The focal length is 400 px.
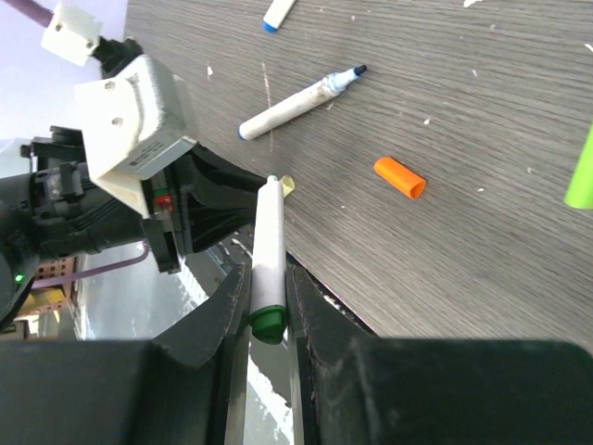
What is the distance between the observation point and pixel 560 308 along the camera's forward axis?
178 mm

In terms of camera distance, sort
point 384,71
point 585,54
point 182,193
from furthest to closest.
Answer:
point 384,71 > point 182,193 > point 585,54

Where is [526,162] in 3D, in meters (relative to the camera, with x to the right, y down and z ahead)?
(0.105, -0.027, 0.188)

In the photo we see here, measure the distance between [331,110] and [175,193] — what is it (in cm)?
12.6

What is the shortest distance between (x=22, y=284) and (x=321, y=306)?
15.1 centimetres

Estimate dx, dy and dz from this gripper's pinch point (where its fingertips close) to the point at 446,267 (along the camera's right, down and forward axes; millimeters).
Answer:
(91, 4, 69)

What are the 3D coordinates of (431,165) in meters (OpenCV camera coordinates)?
(0.074, -0.031, 0.224)

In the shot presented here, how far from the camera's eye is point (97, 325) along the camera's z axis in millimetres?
758

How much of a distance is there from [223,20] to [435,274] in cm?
31.8

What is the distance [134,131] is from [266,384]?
0.251m

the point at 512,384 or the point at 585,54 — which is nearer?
the point at 512,384

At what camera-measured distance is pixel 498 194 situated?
7.77 inches

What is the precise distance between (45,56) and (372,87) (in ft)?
2.037

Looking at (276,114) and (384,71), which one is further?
(276,114)

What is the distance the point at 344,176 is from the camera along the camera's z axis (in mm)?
273

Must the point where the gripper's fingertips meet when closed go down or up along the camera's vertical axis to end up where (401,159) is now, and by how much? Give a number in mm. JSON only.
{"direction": "up", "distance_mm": 57}

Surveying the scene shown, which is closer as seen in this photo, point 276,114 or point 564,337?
point 564,337

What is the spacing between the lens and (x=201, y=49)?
0.427 metres

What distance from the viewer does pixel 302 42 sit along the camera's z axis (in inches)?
11.94

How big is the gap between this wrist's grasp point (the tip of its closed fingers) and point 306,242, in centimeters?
15.4

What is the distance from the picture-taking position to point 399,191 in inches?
9.44

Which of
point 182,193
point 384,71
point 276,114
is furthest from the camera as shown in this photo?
point 276,114

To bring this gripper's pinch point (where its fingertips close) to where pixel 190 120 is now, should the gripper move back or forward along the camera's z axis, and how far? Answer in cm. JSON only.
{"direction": "forward", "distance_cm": 3.1}

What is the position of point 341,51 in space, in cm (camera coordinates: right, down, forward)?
(3.0, -11.6, 27.4)

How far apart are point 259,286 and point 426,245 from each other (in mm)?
129

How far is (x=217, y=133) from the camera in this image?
1.317 ft

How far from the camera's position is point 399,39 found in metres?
0.238
